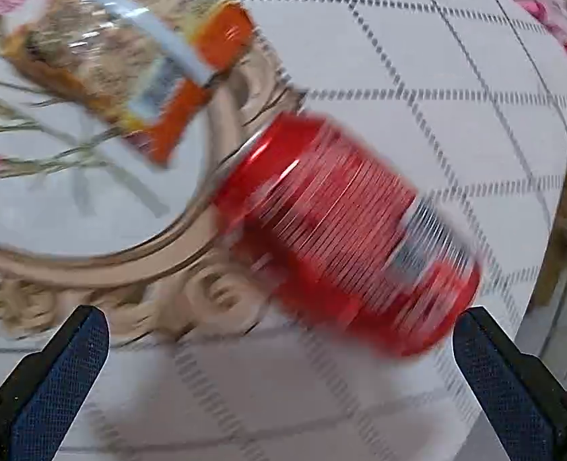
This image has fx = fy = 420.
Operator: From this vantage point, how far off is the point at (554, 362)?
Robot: Approximately 46.1 centimetres.
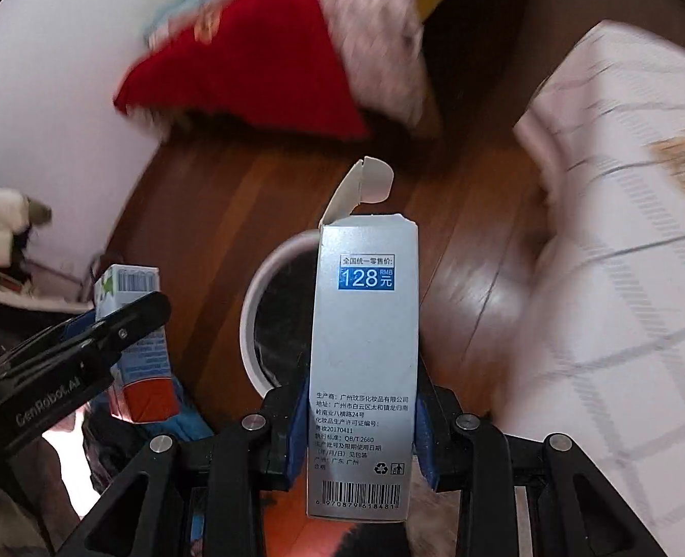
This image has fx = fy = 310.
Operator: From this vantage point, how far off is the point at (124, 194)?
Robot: Approximately 133.0 centimetres.
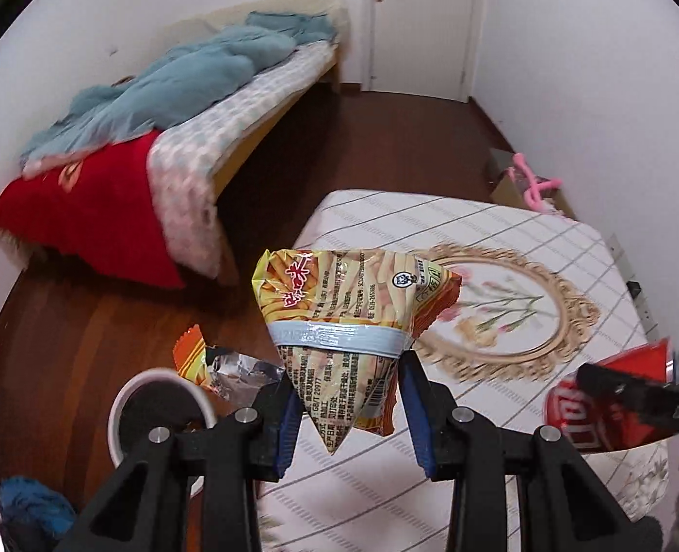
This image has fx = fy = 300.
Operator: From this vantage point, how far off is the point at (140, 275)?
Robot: Approximately 77.7 centimetres.
